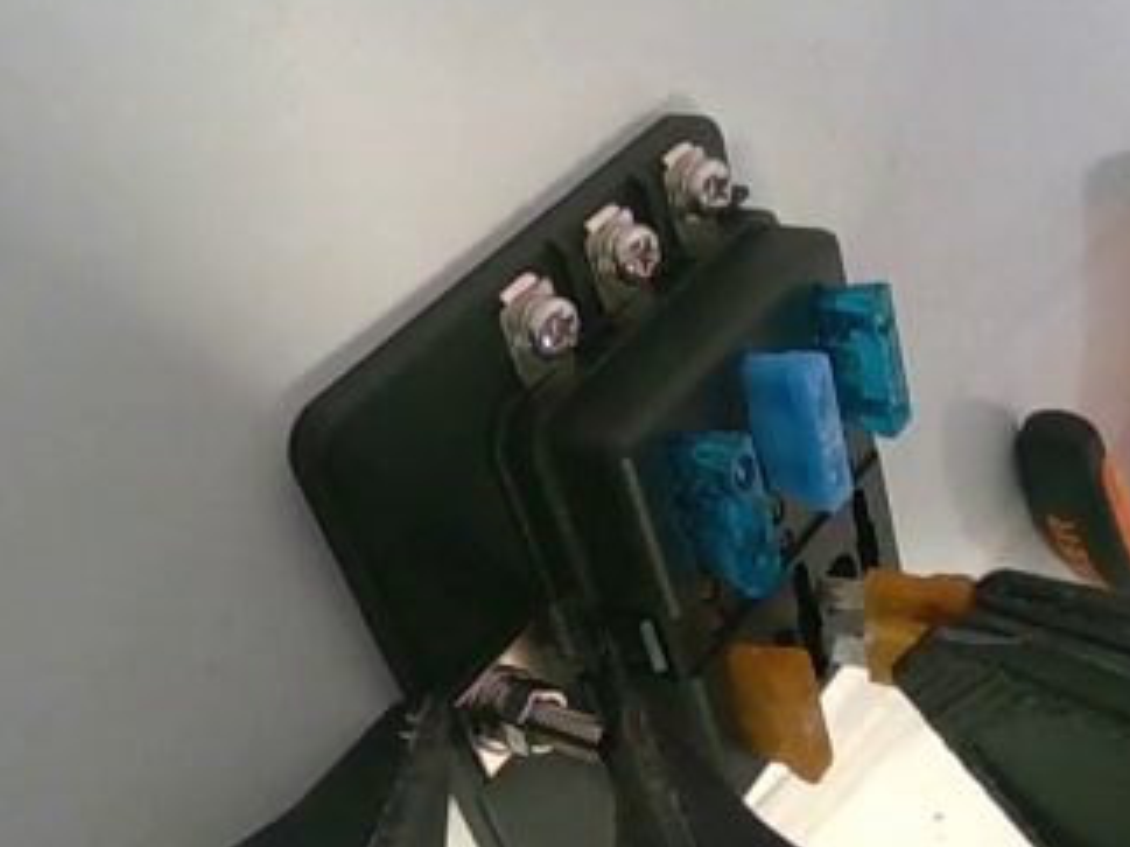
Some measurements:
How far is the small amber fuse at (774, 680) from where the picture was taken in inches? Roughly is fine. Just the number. 6
